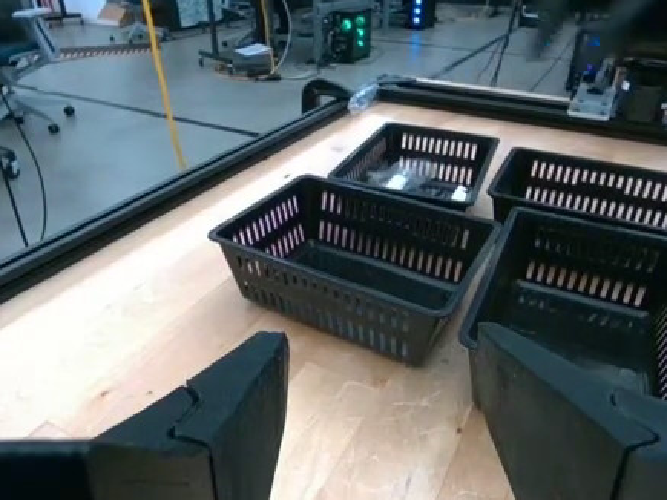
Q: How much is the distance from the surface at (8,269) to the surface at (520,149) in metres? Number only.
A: 0.42
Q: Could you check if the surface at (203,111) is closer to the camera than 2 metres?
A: no
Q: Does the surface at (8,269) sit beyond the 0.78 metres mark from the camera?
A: no
